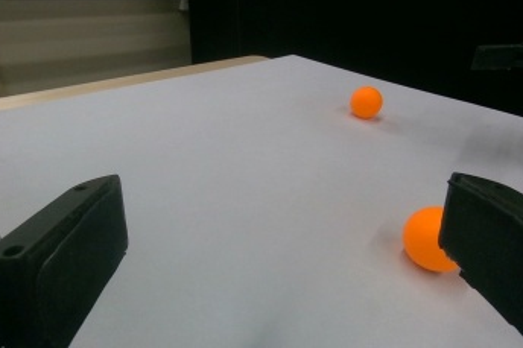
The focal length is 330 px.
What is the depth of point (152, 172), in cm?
28.3
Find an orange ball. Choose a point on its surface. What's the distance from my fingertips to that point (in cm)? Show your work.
Where the fingertips would meet: at (277, 187), depth ~ 11.4 cm
Orange ball: at (424, 253), depth ~ 19.9 cm
Ahead = object depth - fingertip depth = 19.9 - 11.4 = 8.5 cm
Right of the fingertips ~ 9.6 cm
Down from the fingertips ~ 4.5 cm
Straight-line distance = sqrt(ahead**2 + right**2 + down**2) = sqrt(8.5**2 + 9.6**2 + 4.5**2) = 13.6 cm
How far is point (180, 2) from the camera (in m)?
1.68
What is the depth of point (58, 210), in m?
0.07
